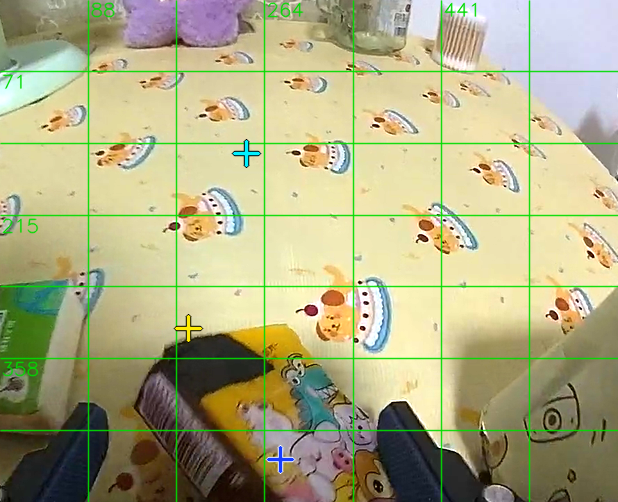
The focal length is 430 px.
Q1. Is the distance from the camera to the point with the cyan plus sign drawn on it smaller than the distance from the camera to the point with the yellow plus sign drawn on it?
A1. no

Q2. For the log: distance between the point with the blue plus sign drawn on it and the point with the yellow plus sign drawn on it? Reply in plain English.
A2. That's roughly 7.8 centimetres.

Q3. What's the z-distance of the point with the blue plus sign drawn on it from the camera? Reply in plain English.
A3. The point with the blue plus sign drawn on it sits about 8.7 centimetres away.

